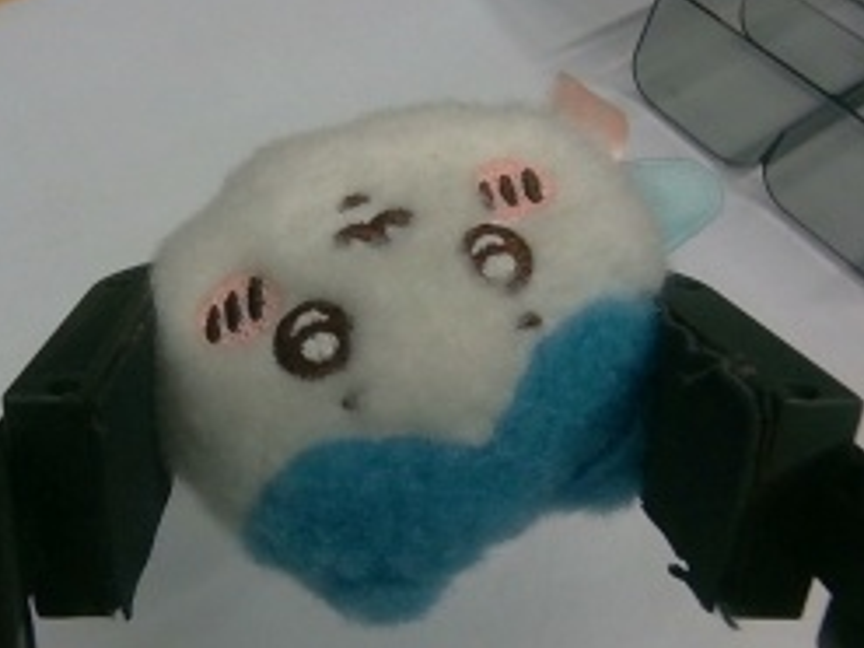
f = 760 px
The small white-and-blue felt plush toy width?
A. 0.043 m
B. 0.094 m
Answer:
A
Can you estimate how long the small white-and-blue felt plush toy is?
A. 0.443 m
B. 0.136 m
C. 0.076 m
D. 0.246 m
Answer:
C
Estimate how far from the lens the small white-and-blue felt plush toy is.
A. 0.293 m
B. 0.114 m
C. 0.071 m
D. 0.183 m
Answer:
C
